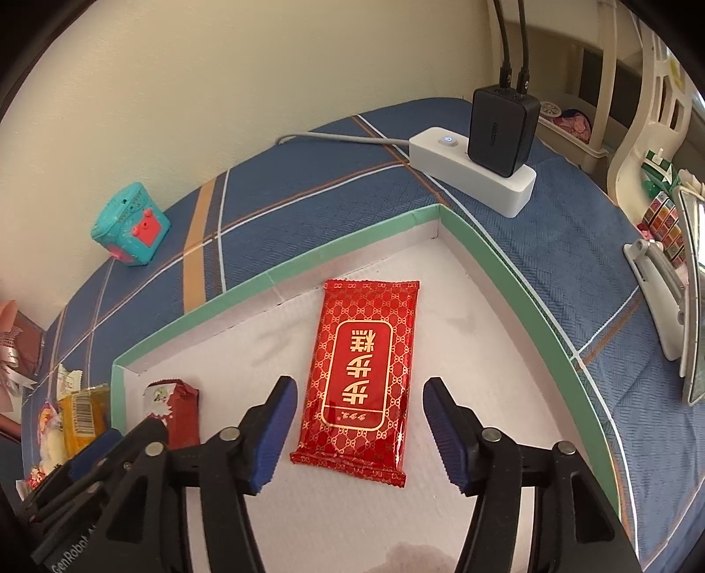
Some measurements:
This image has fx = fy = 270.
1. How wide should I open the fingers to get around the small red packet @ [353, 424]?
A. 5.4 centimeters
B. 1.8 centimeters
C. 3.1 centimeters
A. 5.4 centimeters
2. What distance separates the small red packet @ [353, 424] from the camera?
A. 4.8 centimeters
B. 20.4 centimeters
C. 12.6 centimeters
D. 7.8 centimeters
C. 12.6 centimeters
